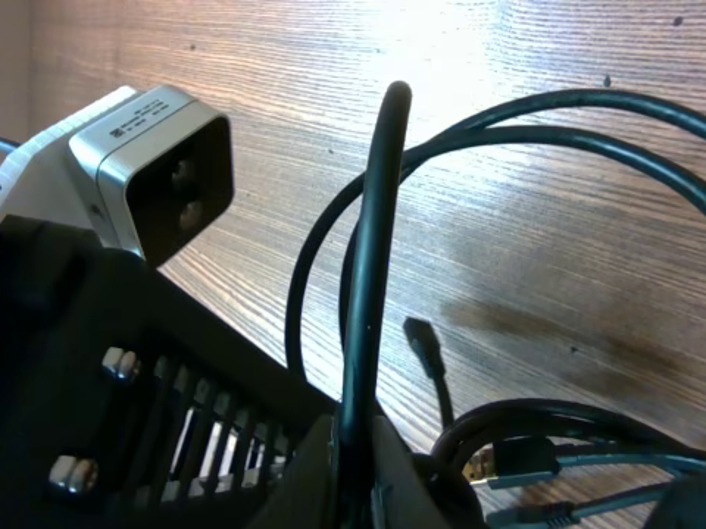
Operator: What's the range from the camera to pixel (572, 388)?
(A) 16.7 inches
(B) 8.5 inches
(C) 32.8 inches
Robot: B
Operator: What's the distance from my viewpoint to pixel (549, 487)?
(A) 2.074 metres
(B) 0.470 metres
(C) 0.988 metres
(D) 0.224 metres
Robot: D
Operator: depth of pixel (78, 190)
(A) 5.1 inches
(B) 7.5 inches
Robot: A
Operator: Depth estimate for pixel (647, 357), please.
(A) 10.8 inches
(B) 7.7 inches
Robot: B
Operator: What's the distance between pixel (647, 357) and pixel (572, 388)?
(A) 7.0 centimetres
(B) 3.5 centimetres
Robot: B
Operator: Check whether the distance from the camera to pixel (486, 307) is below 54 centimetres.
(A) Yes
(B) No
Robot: A
